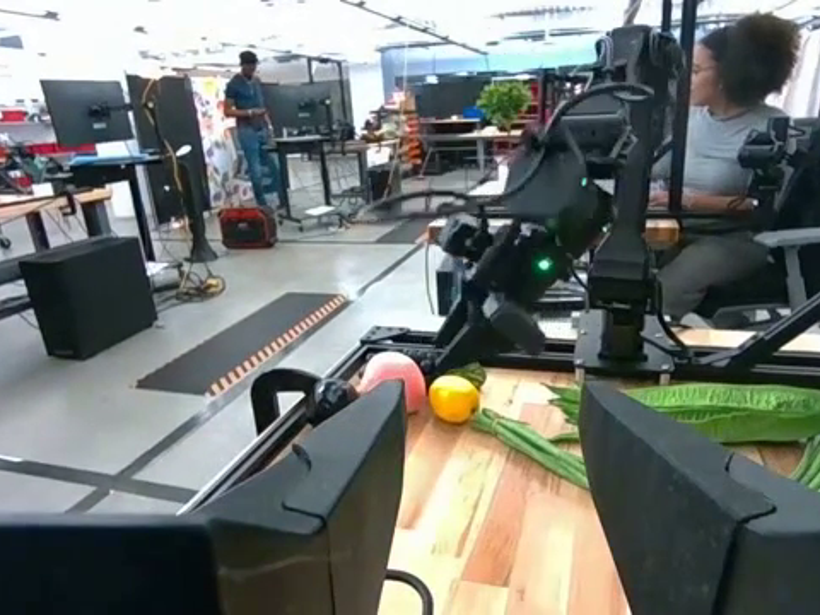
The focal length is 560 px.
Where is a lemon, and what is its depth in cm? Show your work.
Pixel: (453, 398)
Edge pixels: (429, 399), (479, 399)
Size in the image = 479 − 429 = 50 px
Actual size ≈ 5.7 cm
Depth = focal length × actual size ÷ size in the image = 560 × 5.7 ÷ 50 = 63.8 cm
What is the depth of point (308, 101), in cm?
521.0
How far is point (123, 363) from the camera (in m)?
2.879
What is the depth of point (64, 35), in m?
4.638
